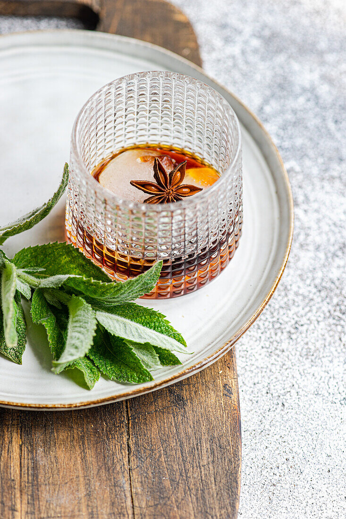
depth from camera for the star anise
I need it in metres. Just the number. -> 0.451
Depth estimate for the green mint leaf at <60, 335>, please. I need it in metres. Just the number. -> 0.411
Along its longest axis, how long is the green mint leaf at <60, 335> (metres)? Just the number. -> 0.051
